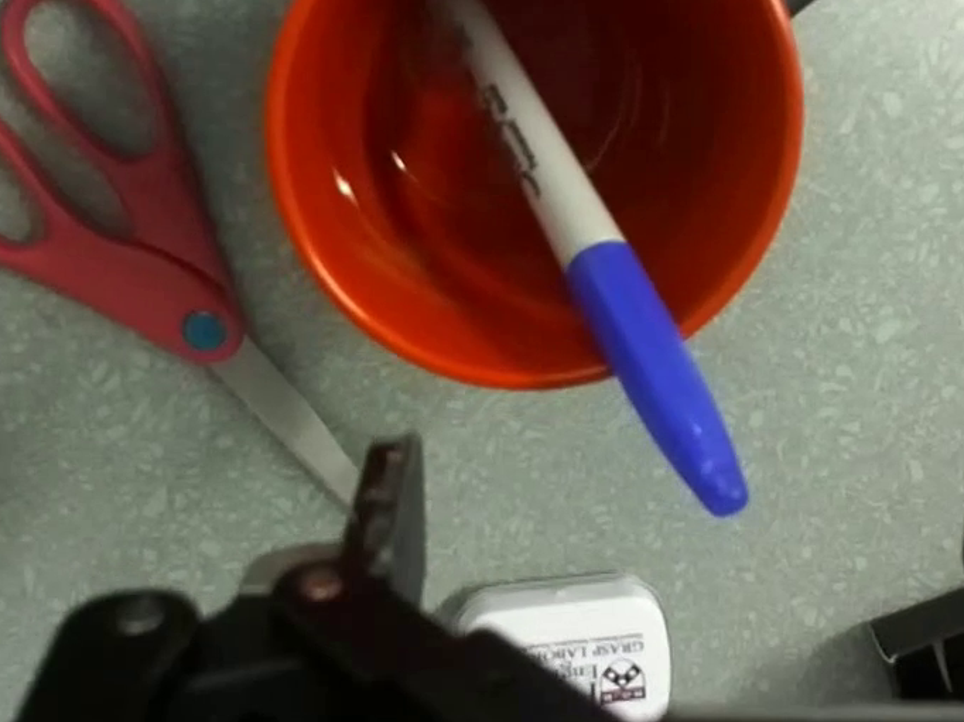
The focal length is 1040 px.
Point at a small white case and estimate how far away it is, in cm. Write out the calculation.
Location: (584, 619)
Edges: (509, 583), (671, 670)
Span in pixels = sqrt((671 - 509)**2 + (670 - 583)**2) = 184 px
Physical span ~ 5.1 cm
Depth = focal length * physical span / span in pixels = 1040 * 5.1 / 184 = 28.8 cm
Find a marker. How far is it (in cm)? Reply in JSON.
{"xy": [622, 308], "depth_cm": 16.1}
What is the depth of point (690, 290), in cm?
18.5
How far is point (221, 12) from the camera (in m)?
0.237
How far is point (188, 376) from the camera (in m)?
0.262
